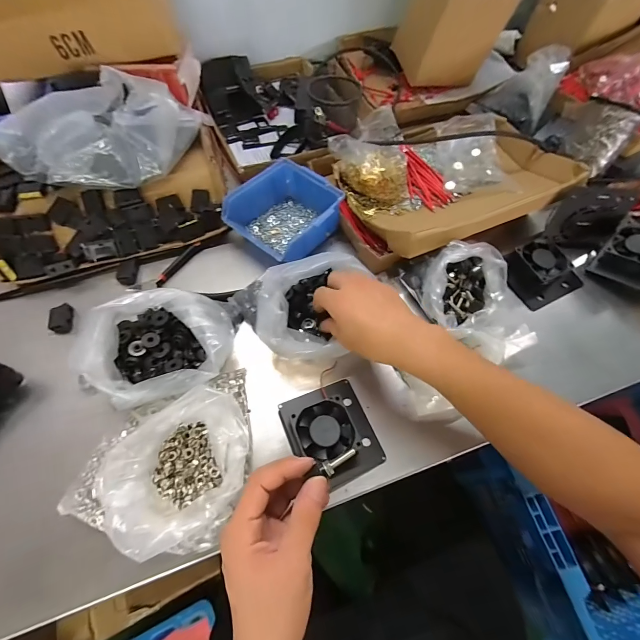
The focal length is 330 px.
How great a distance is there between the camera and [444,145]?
569 millimetres

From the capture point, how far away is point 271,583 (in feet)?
0.718

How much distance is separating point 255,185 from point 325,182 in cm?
10.1

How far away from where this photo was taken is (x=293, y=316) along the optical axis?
0.417 metres

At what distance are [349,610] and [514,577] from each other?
0.993 ft

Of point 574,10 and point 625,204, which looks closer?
point 625,204

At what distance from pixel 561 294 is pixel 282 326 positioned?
1.273ft

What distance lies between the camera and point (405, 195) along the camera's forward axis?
1.686 feet

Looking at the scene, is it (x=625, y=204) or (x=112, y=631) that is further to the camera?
(x=112, y=631)

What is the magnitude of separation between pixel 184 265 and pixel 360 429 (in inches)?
13.09

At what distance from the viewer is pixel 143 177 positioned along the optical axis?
17.38 inches

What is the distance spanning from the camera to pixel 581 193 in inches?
17.56

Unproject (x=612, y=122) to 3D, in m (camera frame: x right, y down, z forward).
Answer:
(0.445, -0.301, 0.500)

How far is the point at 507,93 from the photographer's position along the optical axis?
62.1cm

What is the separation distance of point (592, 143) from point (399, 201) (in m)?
0.319

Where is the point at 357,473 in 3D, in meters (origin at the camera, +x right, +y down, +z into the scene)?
(0.039, 0.161, 0.345)

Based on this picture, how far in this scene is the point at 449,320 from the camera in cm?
39.4

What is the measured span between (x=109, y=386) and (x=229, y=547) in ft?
0.652

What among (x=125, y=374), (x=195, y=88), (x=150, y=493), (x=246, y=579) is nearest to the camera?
(x=246, y=579)

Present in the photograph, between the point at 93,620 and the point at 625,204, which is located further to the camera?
the point at 93,620

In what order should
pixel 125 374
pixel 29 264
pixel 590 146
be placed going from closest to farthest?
pixel 125 374
pixel 29 264
pixel 590 146

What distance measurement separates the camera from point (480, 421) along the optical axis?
298mm

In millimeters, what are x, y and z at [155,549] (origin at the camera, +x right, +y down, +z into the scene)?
(-131, 182, 260)
